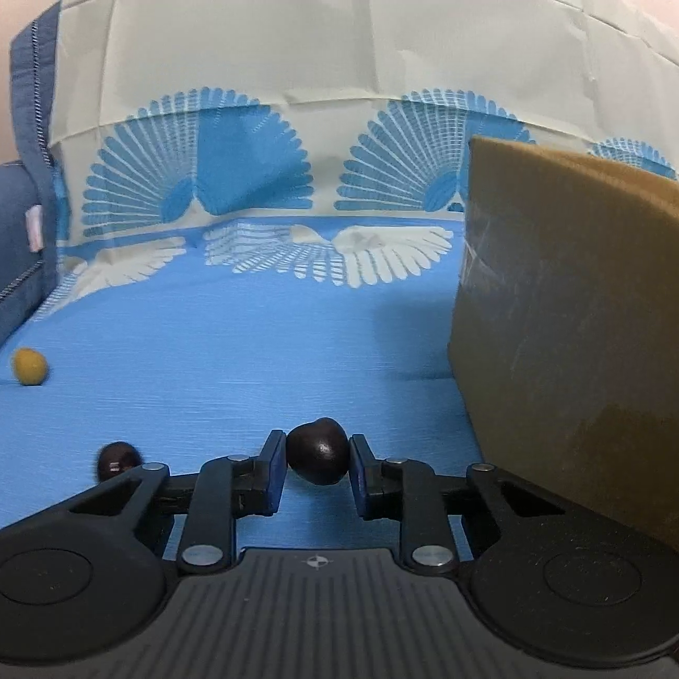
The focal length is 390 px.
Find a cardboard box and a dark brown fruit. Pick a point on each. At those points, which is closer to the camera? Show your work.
Cardboard box: pixel (583, 324), depth ≈ 9.7 cm
Dark brown fruit: pixel (318, 450), depth ≈ 12.7 cm
Comparison: 9.7 < 12.7
Closer to the camera: cardboard box
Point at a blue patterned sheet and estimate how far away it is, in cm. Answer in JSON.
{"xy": [228, 365], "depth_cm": 24.1}
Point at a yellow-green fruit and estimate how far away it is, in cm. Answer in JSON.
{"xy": [30, 366], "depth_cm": 22.1}
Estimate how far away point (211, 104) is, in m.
0.36
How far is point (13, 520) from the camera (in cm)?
14.0
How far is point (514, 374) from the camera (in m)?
0.14
